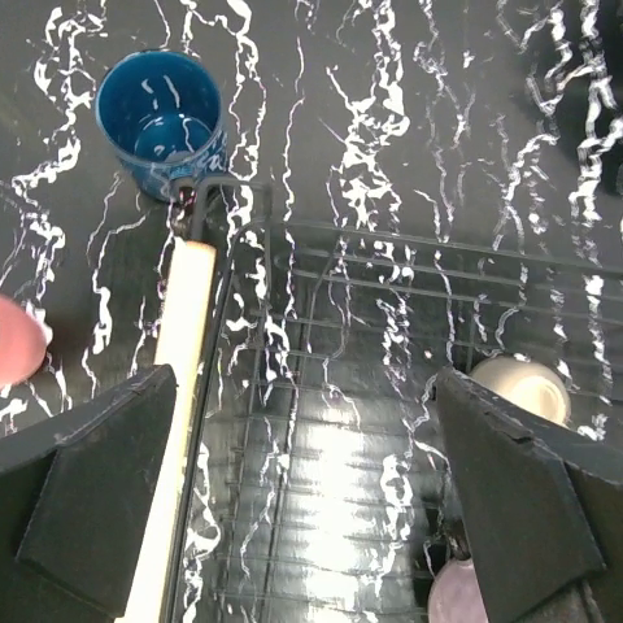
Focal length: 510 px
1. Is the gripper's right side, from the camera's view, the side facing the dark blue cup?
no
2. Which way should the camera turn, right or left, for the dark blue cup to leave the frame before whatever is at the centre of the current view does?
right
